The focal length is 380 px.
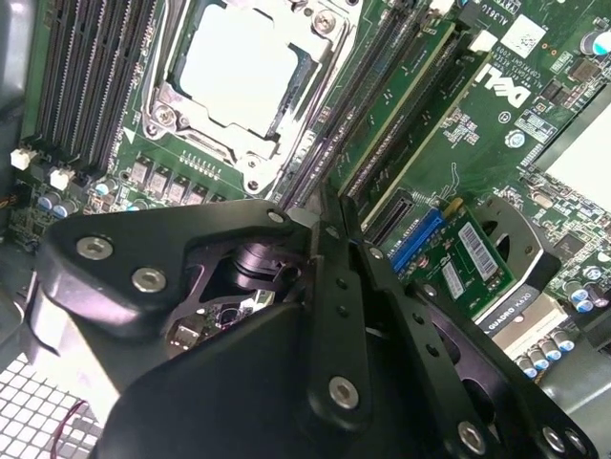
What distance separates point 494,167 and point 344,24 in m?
0.094

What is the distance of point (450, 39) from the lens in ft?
0.467

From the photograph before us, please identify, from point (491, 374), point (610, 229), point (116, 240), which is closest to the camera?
point (116, 240)

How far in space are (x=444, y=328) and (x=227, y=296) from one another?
6.6 cm

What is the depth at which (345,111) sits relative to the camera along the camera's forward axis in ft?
0.554

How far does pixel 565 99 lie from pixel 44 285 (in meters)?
0.193

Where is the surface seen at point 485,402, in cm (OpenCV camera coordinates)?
(4.7, 4.5, 9.7)

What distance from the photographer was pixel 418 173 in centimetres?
18.1

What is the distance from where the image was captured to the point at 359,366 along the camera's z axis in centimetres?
7.2

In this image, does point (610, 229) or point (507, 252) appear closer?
point (507, 252)

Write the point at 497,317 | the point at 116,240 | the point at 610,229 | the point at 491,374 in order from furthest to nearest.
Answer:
the point at 610,229
the point at 497,317
the point at 491,374
the point at 116,240

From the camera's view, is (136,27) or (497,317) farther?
(136,27)

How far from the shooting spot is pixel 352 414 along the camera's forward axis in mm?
62

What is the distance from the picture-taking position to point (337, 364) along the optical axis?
70 mm

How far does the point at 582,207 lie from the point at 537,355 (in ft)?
0.307

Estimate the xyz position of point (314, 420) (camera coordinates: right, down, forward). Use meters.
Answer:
(0.002, 0.031, 0.060)

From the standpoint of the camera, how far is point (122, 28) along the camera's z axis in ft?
0.535

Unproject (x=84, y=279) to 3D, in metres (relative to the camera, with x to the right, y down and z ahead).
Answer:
(-0.039, 0.009, 0.067)

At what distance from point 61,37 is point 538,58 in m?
0.204

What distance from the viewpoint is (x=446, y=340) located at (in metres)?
0.111

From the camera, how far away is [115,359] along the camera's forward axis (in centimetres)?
6.6

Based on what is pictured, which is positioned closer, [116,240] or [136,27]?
[116,240]

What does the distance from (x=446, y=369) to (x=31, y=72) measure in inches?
8.41
